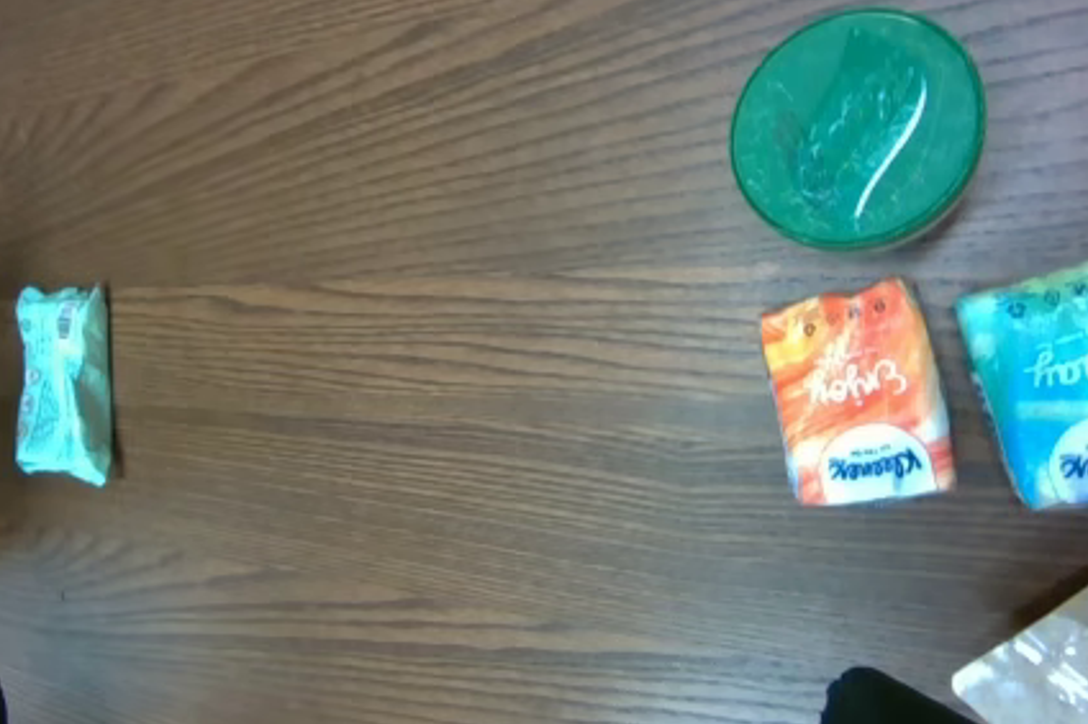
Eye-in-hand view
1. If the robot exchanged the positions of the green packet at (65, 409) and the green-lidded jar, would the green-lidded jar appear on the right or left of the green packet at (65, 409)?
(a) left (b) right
a
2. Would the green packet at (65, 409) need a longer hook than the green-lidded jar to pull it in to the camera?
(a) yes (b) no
a
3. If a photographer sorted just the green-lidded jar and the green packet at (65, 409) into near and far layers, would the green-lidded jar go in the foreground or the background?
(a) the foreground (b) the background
a
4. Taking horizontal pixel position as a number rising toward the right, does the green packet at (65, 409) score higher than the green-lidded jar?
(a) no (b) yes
a
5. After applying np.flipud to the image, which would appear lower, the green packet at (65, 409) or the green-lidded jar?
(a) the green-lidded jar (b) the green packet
a
